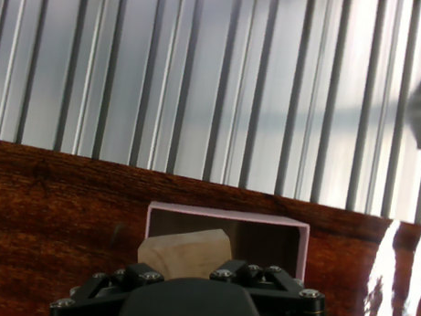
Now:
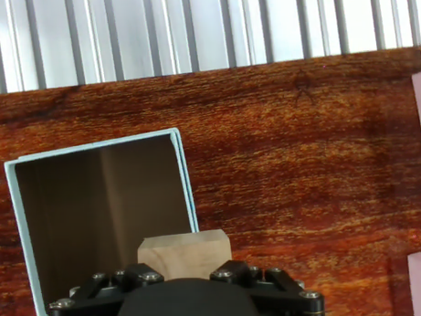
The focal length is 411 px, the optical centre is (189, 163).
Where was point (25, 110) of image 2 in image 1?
out of view
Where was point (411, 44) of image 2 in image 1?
[163, 171]
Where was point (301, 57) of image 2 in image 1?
[49, 148]
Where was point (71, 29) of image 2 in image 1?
out of view
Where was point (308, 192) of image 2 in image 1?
[10, 282]
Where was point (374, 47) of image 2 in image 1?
[126, 163]
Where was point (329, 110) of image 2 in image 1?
[59, 207]
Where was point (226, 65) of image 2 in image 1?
out of view
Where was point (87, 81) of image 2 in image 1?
out of view
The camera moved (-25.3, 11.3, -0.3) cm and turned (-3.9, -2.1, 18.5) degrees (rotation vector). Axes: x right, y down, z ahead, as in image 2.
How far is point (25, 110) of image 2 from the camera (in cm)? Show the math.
Match in image 1: out of view, so can't triangulate
Estimated depth: about 43.0 cm
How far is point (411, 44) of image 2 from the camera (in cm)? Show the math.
Match in image 1: (163, 171)
Lens distortion: small
Corrected for the turn = (163, 171) rotated by (3.9, 2.1, -18.5) degrees = (177, 149)
Shift in x = 177 - 411 = -234 px
Pixels from centre = 177 - 189 = -12 px
Depth = (focal length * move right - pixels from centre * move ahead) / shift = (411 * (-25.3) - (-12) * (-0.3)) / (-234) = (-10398.3 - 3.6) / (-234) = -10401.9 / (-234) = 44.5 cm
